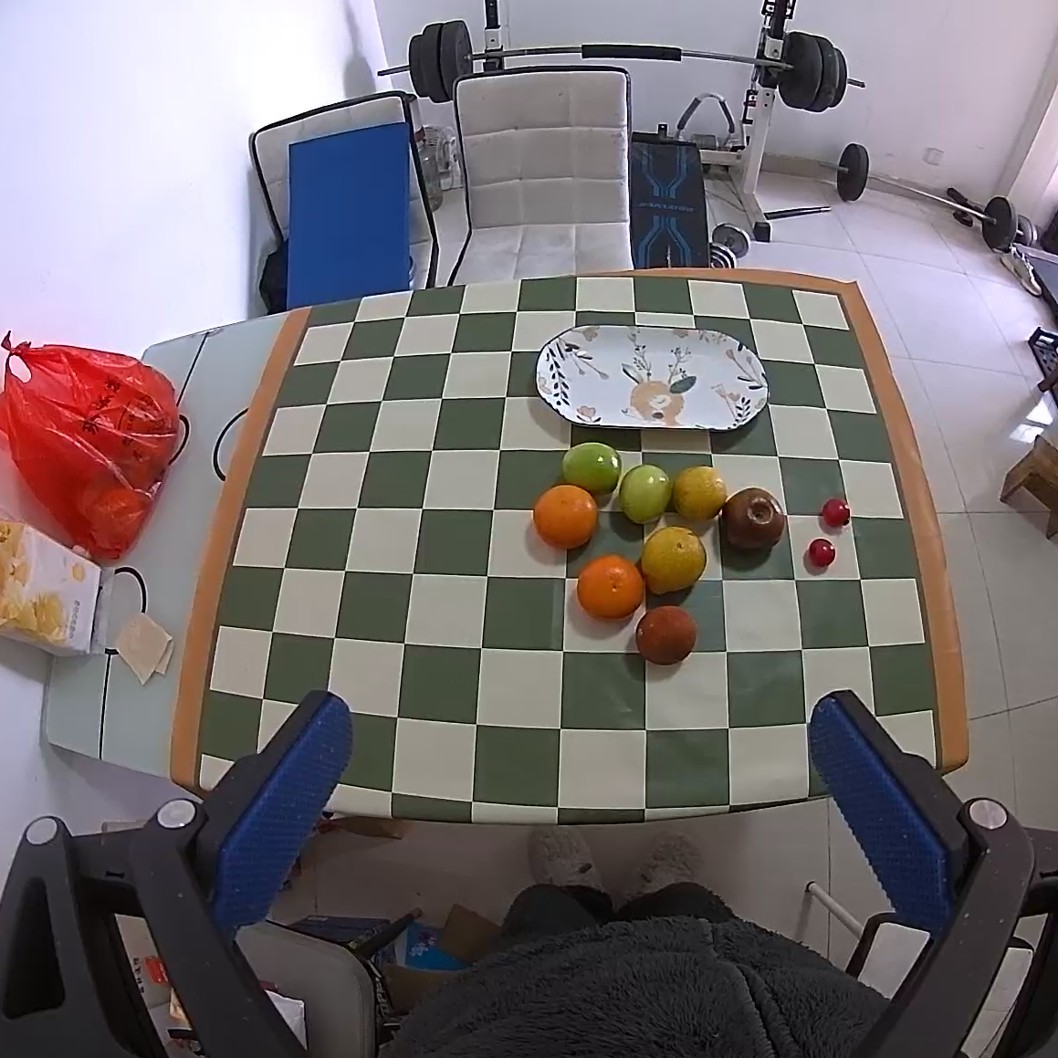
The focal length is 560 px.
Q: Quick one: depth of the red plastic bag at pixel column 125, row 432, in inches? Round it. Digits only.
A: 22
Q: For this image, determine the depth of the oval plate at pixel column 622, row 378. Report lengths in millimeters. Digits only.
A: 675
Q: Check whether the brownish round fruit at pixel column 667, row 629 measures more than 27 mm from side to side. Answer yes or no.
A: Yes
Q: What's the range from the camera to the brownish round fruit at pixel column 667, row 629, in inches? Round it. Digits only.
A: 20
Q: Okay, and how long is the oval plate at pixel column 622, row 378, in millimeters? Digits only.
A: 284
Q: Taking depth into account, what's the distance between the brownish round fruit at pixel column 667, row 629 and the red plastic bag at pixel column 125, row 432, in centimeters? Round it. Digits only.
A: 72
